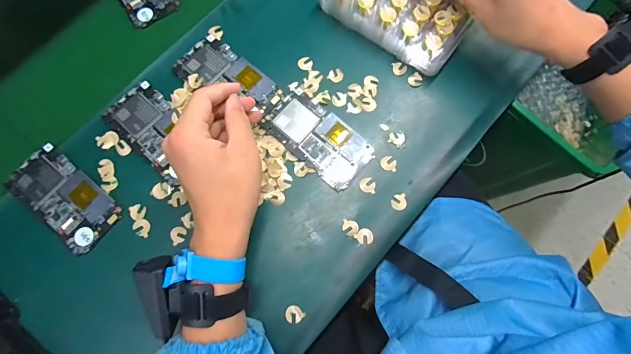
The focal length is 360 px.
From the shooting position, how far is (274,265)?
15.20 inches

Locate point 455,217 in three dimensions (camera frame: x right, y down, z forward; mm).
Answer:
(216, 63, 549)

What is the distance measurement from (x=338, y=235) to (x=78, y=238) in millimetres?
283

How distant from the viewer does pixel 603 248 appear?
1128 mm

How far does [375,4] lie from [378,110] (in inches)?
4.97

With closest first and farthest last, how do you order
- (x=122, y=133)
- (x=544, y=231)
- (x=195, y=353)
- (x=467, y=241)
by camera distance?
(x=195, y=353)
(x=122, y=133)
(x=467, y=241)
(x=544, y=231)

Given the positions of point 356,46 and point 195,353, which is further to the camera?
point 356,46

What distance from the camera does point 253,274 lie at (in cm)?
38.1

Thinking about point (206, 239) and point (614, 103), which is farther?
point (614, 103)

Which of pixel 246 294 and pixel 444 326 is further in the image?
pixel 444 326

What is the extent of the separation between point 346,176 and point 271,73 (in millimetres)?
157

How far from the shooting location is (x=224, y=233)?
0.986 ft

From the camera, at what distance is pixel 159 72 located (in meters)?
0.429

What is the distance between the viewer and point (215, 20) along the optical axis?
44.8cm

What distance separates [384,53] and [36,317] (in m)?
0.489

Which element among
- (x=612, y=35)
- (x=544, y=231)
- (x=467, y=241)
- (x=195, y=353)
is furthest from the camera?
(x=544, y=231)

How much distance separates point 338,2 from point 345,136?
0.555ft

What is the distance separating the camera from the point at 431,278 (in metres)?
0.476

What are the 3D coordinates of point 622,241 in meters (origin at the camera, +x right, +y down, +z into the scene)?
(0.959, 0.201, 1.109)

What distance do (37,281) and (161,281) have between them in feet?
0.535

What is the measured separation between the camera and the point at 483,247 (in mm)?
518

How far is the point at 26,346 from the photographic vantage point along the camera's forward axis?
13.97 inches

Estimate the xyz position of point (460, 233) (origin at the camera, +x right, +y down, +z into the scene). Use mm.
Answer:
(218, 85, 535)
